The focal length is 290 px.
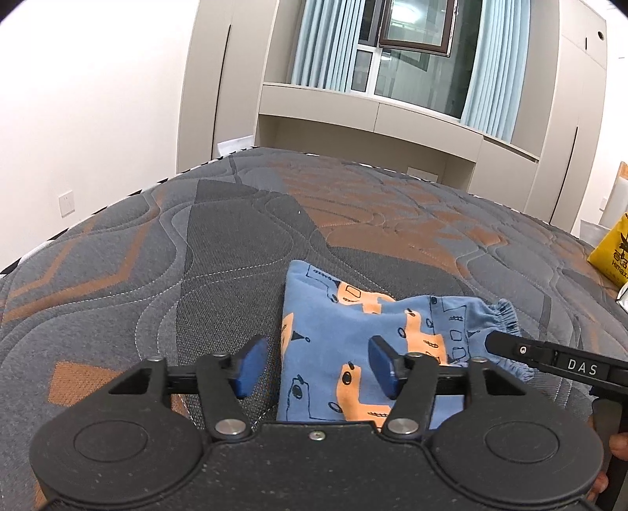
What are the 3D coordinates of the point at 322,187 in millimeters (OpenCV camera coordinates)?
(10, -215, 742)

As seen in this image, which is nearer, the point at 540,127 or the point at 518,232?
the point at 518,232

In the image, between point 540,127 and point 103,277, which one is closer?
point 103,277

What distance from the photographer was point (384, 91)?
2.036 m

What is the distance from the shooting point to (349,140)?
1.976 metres

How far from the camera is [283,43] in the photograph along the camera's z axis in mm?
1565

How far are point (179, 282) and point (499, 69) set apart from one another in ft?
8.229

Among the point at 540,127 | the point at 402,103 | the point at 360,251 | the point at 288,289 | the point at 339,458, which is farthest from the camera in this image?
the point at 402,103

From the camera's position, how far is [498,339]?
189 millimetres

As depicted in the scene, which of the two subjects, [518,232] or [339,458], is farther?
[518,232]

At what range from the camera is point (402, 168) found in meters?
2.098

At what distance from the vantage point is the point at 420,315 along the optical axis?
10.07 inches

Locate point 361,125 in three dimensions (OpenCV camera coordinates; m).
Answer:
(0.250, -0.838, 1.549)

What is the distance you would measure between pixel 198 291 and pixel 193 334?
6.4cm

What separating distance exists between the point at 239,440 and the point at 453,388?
0.074 metres

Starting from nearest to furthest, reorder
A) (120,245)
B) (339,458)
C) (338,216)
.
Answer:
(339,458) < (120,245) < (338,216)

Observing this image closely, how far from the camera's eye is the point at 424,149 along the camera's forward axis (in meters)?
1.991

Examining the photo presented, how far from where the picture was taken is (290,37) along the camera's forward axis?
5.315 ft

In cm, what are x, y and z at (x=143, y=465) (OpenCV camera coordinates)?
(-3.6, 4.0, 4.3)

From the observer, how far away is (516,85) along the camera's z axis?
5.129 feet

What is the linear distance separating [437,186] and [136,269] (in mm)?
1162

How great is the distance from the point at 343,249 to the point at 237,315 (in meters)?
0.215

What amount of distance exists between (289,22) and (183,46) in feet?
2.429
